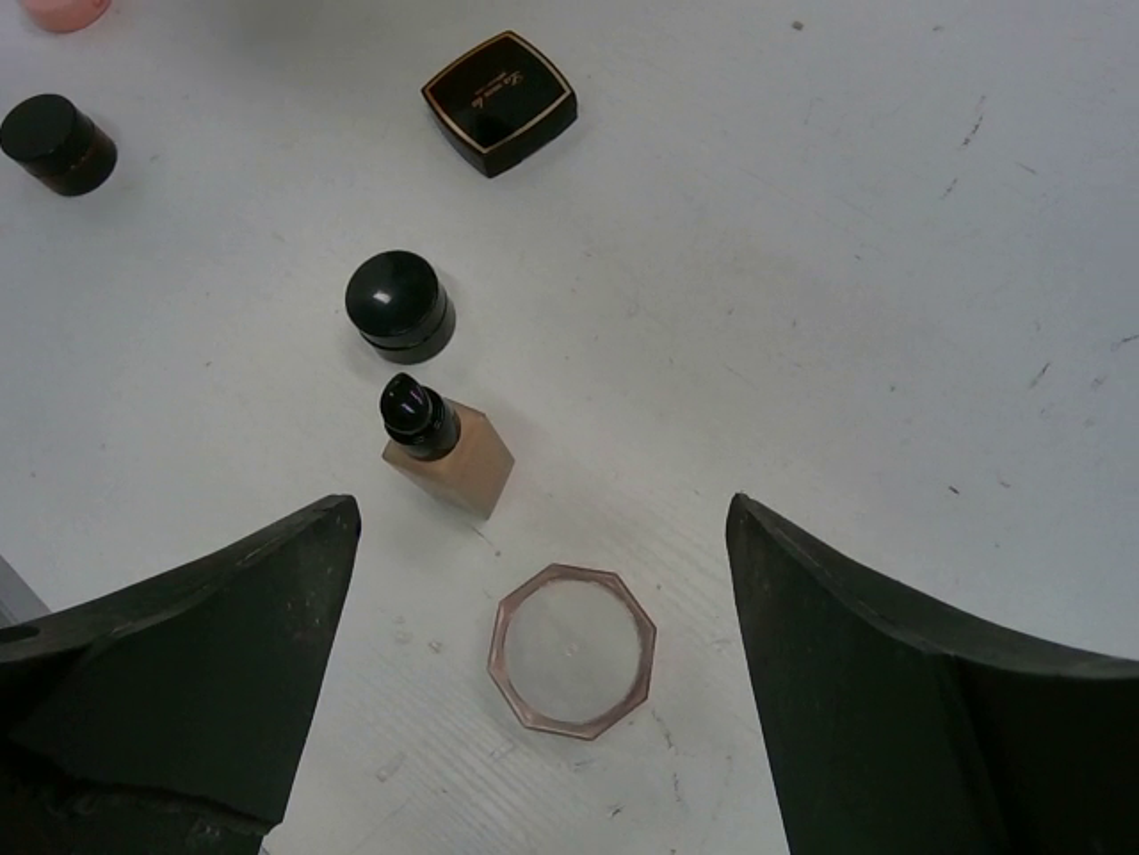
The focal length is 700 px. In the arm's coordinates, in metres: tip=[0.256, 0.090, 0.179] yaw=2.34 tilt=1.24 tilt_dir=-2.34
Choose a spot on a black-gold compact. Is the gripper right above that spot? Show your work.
Black-gold compact: pixel (500, 102)
Where the gripper would land: (585, 597)
Error right in the image ≈ -0.044 m
Error up in the image ≈ 0.255 m
Image right, in the arm's axes = (cos(yaw), sin(yaw)) = (cos(2.34), sin(2.34)) = (-0.696, 0.718)
Image up, in the arm's axes = (-sin(yaw), cos(yaw)) = (-0.718, -0.696)
Move = error right × image right + error up × image up = -0.044 × (-0.696, 0.718) + 0.255 × (-0.718, -0.696) = (-0.152, -0.209) m
New position = tip + move = (0.256, 0.090) + (-0.152, -0.209) = (0.104, -0.119) m
Length of the move = √((-0.152)² + (-0.209)²) = 0.258 m
Lined up (within 0.02 m)? 0.258 ≥ 0.02, so no
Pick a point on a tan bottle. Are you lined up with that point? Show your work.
Tan bottle: pixel (445, 444)
Where the gripper would land: (585, 597)
Error right in the image ≈ -0.047 m
Error up in the image ≈ 0.048 m
Image right, in the arm's axes = (cos(yaw), sin(yaw)) = (cos(2.34), sin(2.34)) = (-0.696, 0.718)
Image up, in the arm's axes = (-sin(yaw), cos(yaw)) = (-0.718, -0.696)
Move = error right × image right + error up × image up = -0.047 × (-0.696, 0.718) + 0.048 × (-0.718, -0.696) = (-0.002, -0.067) m
New position = tip + move = (0.256, 0.090) + (-0.002, -0.067) = (0.254, 0.023) m
Length of the move = √((-0.002)² + (-0.067)²) = 0.067 m
Lined up (within 0.02 m)? 0.067 ≥ 0.02, so no
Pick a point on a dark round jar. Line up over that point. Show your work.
Dark round jar: pixel (48, 138)
Where the gripper would land: (585, 597)
Error right in the image ≈ -0.292 m
Error up in the image ≈ 0.244 m
Image right, in the arm's axes = (cos(yaw), sin(yaw)) = (cos(2.34), sin(2.34)) = (-0.696, 0.718)
Image up, in the arm's axes = (-sin(yaw), cos(yaw)) = (-0.718, -0.696)
Move = error right × image right + error up × image up = -0.292 × (-0.696, 0.718) + 0.244 × (-0.718, -0.696) = (0.028, -0.379) m
New position = tip + move = (0.256, 0.090) + (0.028, -0.379) = (0.284, -0.289) m
Length of the move = √(0.028² + (-0.379)²) = 0.380 m
Lined up already (within 0.02 m)? 0.380 ≥ 0.02, so no
